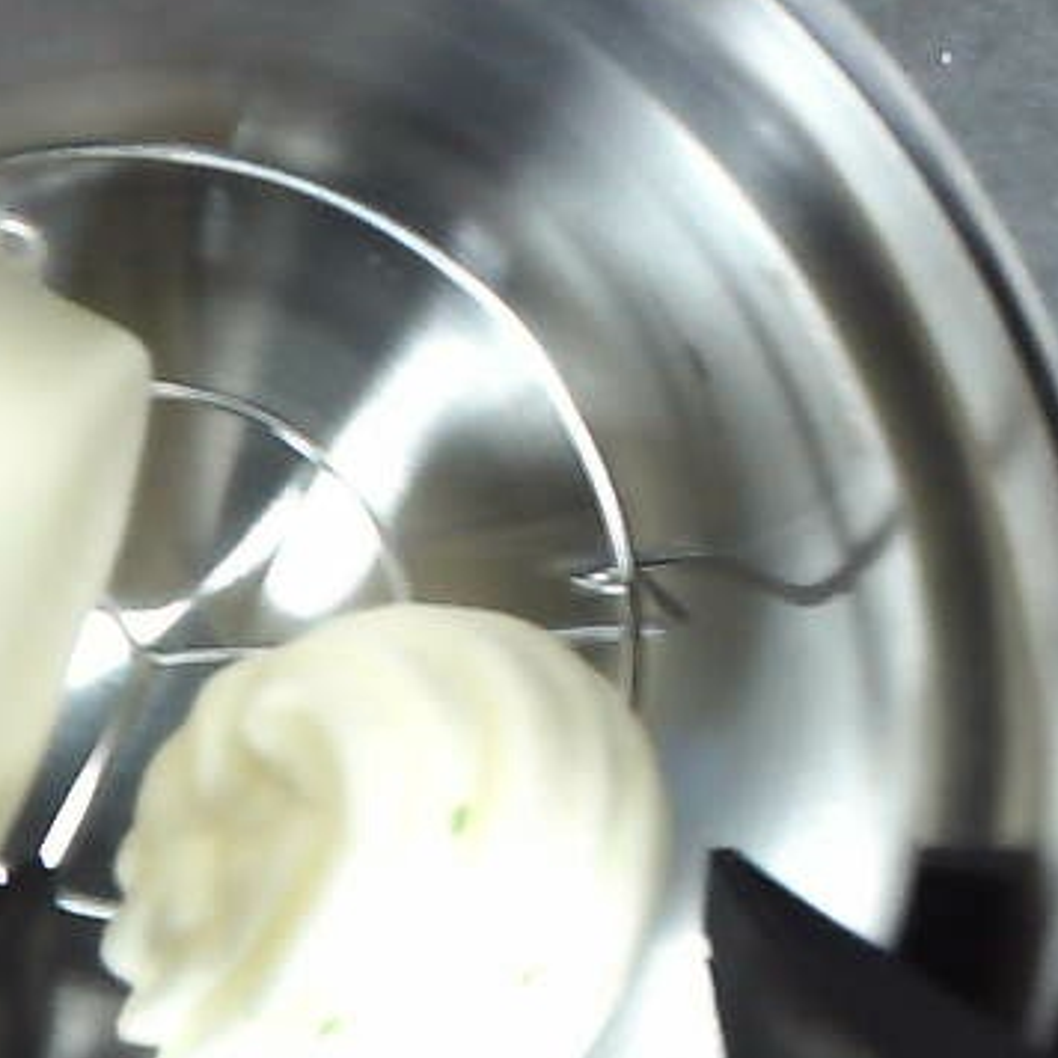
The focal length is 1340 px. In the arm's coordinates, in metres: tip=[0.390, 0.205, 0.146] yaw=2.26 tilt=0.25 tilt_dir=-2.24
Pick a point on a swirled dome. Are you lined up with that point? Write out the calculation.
Swirled dome: pixel (387, 881)
Where the gripper would land: (391, 900)
Gap right in the picture ≈ 0.000 m
Gap up in the picture ≈ 0.005 m
Picture right, in the arm's axes = (cos(yaw), sin(yaw)) = (cos(2.26), sin(2.26)) = (-0.636, 0.772)
Picture up, in the arm's axes = (-sin(yaw), cos(yaw)) = (-0.772, -0.636)
Move = gap right × picture right + gap up × picture up = 0.000 × (-0.636, 0.772) + 0.005 × (-0.772, -0.636) = (-0.004, -0.003) m
Target = tip + move = (0.390, 0.205) + (-0.004, -0.003) = (0.386, 0.202) m
Distance to move = √((-0.004)² + (-0.003)²) = 0.005 m
Lined up (within 0.02 m)? 0.005 < 0.02, so yes
